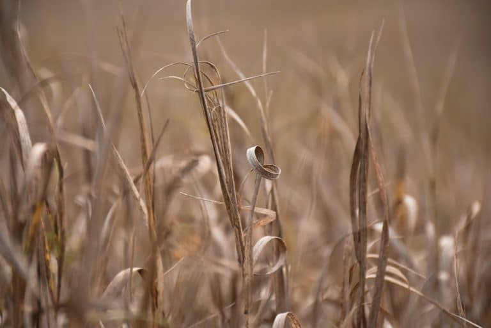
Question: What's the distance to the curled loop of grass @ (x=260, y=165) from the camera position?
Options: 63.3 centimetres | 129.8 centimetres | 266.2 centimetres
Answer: 63.3 centimetres

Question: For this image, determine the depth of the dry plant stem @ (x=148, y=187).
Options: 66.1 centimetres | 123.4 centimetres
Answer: 66.1 centimetres

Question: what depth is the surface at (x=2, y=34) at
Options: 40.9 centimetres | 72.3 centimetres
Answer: 72.3 centimetres

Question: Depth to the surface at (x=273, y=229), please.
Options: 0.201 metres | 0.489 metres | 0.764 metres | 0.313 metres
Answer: 0.764 metres

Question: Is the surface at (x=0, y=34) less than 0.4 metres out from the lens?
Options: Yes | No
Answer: No

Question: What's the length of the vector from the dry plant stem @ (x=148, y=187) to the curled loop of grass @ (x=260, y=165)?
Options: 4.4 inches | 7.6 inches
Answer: 4.4 inches

